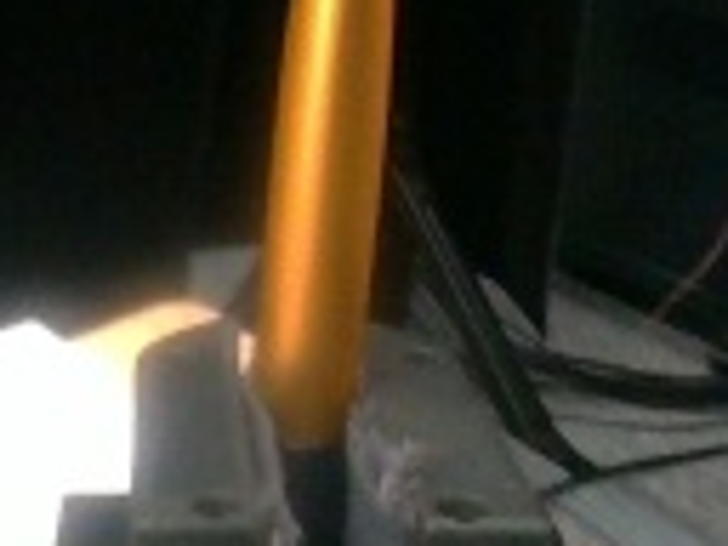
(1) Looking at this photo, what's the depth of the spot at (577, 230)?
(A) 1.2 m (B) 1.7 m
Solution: (B)
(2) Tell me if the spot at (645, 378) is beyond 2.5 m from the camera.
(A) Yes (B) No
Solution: (B)
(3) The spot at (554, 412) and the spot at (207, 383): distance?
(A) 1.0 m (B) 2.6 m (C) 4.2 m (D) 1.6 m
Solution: (D)
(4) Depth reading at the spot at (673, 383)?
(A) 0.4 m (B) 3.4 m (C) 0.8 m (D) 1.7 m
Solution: (D)
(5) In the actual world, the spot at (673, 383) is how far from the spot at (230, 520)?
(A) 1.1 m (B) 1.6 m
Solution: (B)
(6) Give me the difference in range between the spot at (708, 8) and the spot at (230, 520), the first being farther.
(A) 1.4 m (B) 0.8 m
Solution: (A)
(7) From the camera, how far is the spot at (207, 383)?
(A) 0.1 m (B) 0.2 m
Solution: (A)
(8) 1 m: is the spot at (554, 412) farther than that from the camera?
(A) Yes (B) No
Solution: (A)
